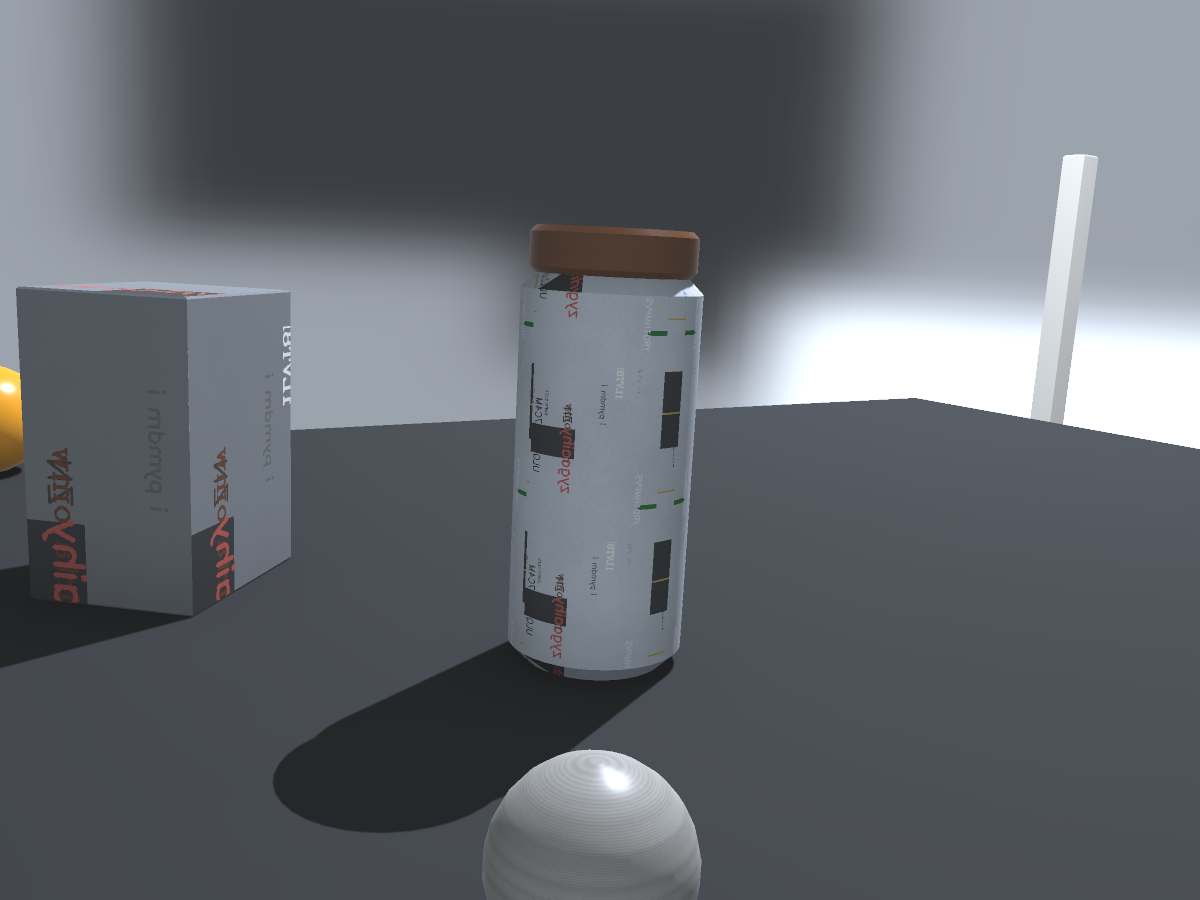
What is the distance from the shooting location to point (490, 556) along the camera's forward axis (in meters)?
0.489

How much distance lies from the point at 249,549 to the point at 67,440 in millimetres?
80

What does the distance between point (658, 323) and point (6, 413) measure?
0.413 meters

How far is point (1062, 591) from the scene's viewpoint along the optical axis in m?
0.481

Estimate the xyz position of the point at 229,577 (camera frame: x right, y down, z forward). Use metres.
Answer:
(-0.144, 0.049, 0.418)

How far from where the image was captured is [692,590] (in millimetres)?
455

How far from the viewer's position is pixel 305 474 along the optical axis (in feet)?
2.083

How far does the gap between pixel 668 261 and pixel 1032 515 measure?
0.386 m

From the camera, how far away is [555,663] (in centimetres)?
35.1

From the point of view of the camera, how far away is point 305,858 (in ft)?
0.807

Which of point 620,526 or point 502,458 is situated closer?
point 620,526

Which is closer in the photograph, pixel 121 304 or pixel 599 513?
pixel 599 513

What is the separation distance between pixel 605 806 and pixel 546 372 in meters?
0.167

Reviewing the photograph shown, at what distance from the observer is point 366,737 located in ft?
1.006

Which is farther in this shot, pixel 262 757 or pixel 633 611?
pixel 633 611

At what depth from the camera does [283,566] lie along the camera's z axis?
45.9cm

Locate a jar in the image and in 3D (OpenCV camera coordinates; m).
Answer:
(603, 448), at (0.001, 0.000, 0.335)

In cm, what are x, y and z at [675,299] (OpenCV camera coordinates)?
(2.3, -4.7, 33.4)
